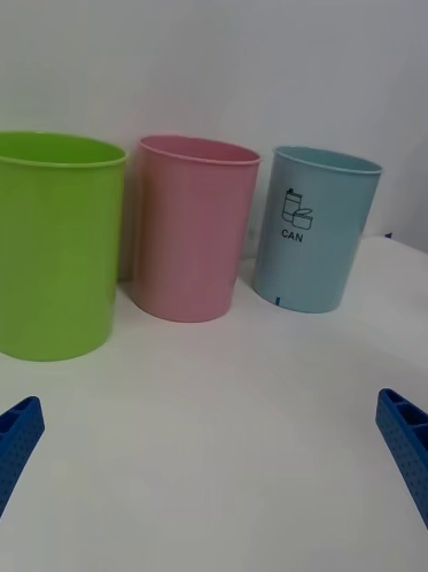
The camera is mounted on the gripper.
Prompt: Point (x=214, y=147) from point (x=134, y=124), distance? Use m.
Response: 0.112 meters

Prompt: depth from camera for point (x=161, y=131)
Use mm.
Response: 597 millimeters

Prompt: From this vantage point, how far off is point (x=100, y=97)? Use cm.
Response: 53.1 centimeters

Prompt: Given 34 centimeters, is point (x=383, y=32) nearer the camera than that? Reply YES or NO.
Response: NO

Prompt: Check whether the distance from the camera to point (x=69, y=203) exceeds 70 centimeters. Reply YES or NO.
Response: NO

